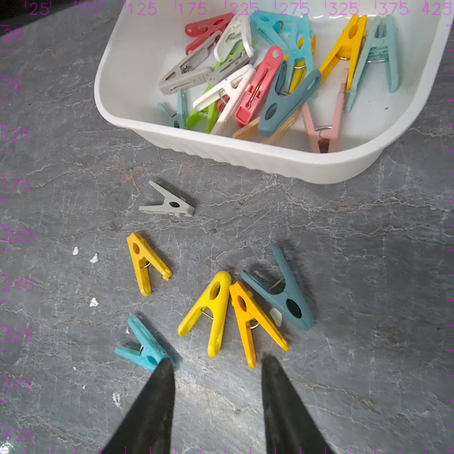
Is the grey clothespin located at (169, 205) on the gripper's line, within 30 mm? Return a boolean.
False

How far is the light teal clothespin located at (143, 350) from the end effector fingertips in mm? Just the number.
146

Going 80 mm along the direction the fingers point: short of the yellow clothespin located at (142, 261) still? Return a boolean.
True

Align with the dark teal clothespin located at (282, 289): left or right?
right

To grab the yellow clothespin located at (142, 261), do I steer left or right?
left

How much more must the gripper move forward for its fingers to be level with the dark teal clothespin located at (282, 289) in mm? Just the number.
94

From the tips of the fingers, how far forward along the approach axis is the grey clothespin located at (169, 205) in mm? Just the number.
161

